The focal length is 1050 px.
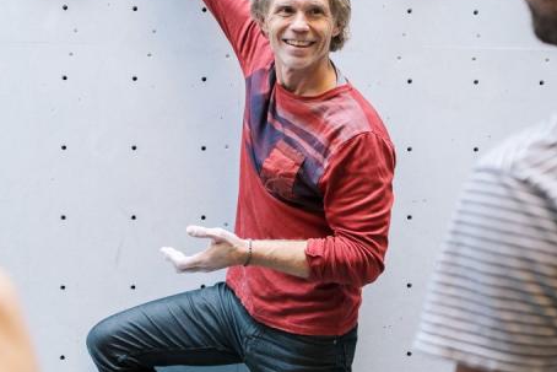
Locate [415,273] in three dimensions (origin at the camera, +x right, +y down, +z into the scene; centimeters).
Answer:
(31, 20, 242)

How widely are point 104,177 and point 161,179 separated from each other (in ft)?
0.41

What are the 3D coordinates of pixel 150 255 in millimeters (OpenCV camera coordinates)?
(-287, 156, 2382)

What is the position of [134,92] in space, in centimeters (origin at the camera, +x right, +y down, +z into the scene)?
(-32, -21, 234)

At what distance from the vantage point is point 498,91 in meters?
2.40

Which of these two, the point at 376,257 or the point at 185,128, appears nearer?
the point at 376,257

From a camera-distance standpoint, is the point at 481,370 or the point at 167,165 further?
the point at 167,165

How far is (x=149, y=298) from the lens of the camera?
7.85 feet

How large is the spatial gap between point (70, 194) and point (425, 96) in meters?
0.83

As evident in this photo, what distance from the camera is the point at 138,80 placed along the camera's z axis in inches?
92.0

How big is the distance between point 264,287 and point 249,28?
533 mm

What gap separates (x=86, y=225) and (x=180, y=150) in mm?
268

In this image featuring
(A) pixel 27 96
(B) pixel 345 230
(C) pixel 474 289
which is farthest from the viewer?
(A) pixel 27 96

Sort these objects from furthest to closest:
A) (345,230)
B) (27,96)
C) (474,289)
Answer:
(27,96)
(345,230)
(474,289)

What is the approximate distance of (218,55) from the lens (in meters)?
2.33

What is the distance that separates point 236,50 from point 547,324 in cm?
145

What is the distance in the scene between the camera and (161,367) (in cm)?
242

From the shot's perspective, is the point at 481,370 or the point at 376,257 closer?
the point at 481,370

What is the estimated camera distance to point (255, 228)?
2.15m

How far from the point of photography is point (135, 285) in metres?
2.39

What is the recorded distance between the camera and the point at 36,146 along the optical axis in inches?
92.1

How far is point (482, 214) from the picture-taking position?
2.79 ft

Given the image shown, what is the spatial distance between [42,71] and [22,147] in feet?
0.57
